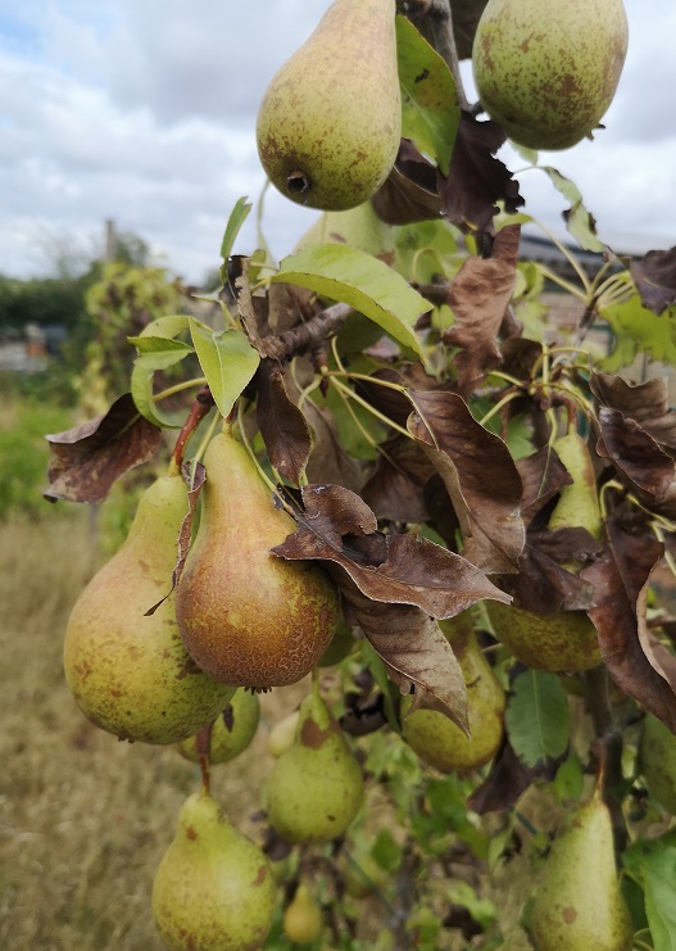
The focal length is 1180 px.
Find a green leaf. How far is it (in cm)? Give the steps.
Position in the image: (426, 95)
Endpoints: (404, 17), (447, 175)
Apparent size = sqrt((447 - 404)^2 + (175 - 17)^2) = 164 px
Real size: about 6.8 cm
Depth = focal length * real size / apparent size = 1180 * 6.8 / 164 = 48.9 cm
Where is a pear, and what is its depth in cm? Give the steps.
Position in the image: (136, 644)
Endpoints: (139, 739), (157, 480)
Apparent size = sqrt((157 - 139)^2 + (739 - 480)^2) = 260 px
Real size: about 9.4 cm
Depth = focal length * real size / apparent size = 1180 * 9.4 / 260 = 42.7 cm
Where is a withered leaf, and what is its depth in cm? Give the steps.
Position in the image: (472, 478)
Endpoints: (432, 392), (515, 569)
Apparent size = sqrt((515 - 432)^2 + (569 - 392)^2) = 195 px
Real size: about 7.2 cm
Depth = focal length * real size / apparent size = 1180 * 7.2 / 195 = 43.6 cm
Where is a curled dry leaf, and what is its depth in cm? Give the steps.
Position in the image: (99, 452)
Endpoints: (44, 493), (146, 420)
Apparent size = sqrt((146 - 44)^2 + (493 - 420)^2) = 125 px
Real size: about 5.1 cm
Depth = focal length * real size / apparent size = 1180 * 5.1 / 125 = 48.1 cm
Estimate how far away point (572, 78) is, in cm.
45.2
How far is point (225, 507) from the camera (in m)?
0.411
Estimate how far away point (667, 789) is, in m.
0.520
